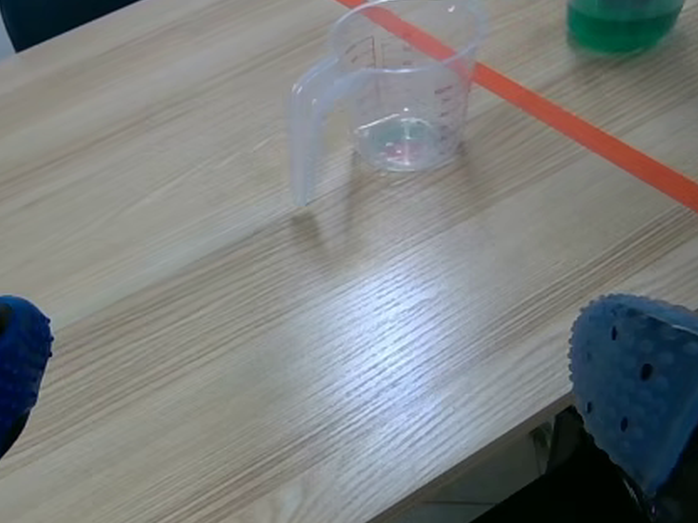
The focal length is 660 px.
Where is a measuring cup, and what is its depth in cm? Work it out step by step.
Pixel: (400, 93)
Opposite edges: (291, 117), (473, 63)
Size in the image = sqrt((473 - 291)^2 + (117 - 63)^2) = 190 px
Physical size: about 11.1 cm
Distance from the camera = focal length * physical size / size in the image = 660 * 11.1 / 190 = 38.6 cm
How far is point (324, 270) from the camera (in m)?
0.400
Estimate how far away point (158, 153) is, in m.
0.508
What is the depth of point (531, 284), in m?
0.364
